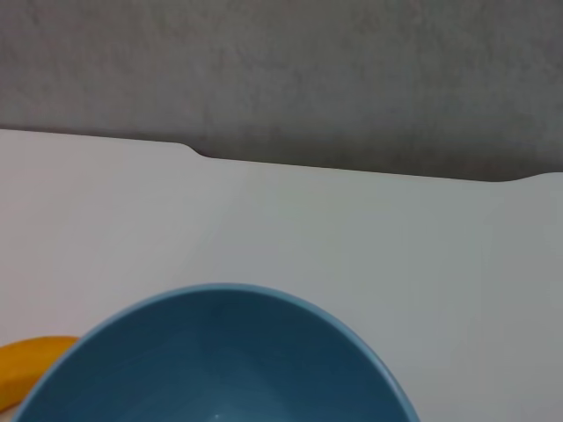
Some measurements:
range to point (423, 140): 55.0 centimeters
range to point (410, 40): 48.5 centimeters
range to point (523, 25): 44.4 centimeters
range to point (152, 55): 59.9 centimeters
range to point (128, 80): 63.6 centimeters
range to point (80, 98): 68.3 centimeters
